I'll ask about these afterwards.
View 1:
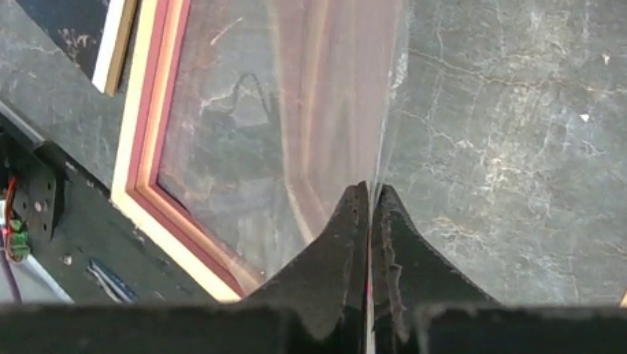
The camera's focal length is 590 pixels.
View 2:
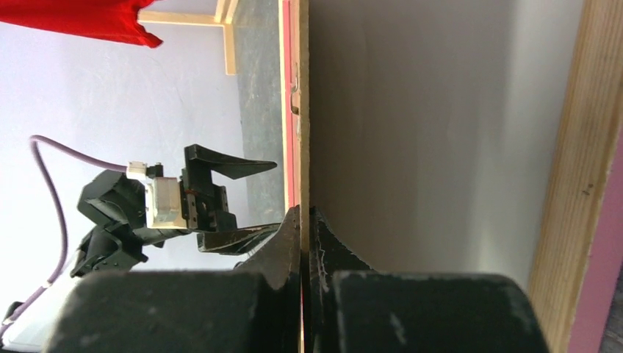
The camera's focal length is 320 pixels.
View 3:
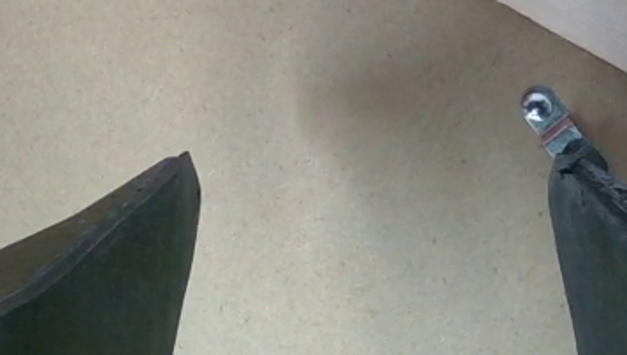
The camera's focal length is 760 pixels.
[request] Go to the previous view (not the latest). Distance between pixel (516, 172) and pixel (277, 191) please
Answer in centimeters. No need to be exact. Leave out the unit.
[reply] 43
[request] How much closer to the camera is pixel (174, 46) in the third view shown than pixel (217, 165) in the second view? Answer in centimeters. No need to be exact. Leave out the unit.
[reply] 24
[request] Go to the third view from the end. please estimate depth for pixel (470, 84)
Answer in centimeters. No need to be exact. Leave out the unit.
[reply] 25
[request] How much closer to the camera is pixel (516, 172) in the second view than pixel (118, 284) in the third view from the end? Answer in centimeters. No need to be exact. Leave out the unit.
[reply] 35
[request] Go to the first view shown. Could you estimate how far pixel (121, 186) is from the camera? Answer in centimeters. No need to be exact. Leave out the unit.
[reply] 43
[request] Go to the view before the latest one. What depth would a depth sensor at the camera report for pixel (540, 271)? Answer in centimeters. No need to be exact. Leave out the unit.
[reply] 13
